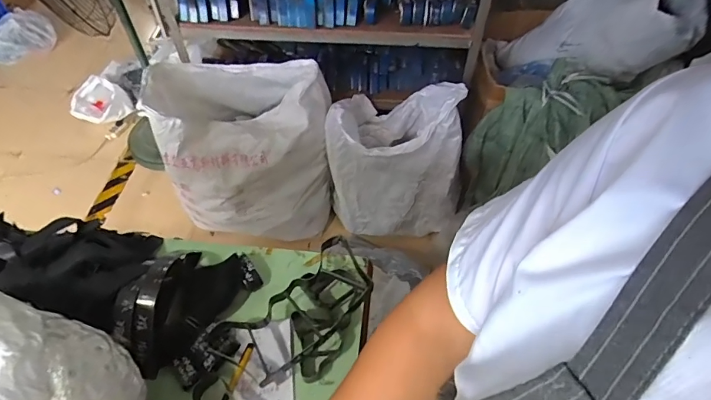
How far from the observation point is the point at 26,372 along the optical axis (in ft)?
1.647

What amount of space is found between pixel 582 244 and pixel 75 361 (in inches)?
23.58

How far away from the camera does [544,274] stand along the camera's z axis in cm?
23.4

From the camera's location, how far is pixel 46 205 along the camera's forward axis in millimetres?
1922

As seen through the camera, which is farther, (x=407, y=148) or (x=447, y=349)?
(x=407, y=148)

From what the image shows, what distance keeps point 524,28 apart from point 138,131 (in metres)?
1.878

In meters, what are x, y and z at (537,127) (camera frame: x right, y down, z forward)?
(0.608, -0.243, 1.443)

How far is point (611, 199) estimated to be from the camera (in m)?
0.204

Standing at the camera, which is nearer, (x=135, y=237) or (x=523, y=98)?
(x=135, y=237)

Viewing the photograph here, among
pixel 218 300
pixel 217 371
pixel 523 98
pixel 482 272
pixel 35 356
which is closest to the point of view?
pixel 482 272

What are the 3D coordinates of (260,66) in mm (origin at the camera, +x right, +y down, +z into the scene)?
(-335, -472, 1526)

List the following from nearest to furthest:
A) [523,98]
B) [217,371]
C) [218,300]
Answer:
[217,371], [218,300], [523,98]

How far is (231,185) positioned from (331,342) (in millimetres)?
884

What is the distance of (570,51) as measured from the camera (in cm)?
159.8

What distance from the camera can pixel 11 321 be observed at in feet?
1.768

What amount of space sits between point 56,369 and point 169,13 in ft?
4.388

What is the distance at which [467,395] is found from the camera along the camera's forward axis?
0.275m

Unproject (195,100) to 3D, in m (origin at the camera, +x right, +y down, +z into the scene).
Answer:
(-0.602, -0.376, 1.622)

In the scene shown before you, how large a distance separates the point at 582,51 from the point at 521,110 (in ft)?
1.083

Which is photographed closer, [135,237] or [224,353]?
[224,353]

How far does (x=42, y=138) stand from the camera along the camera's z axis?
212.4cm

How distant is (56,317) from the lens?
2.157 ft

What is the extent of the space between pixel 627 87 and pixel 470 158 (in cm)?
57.7
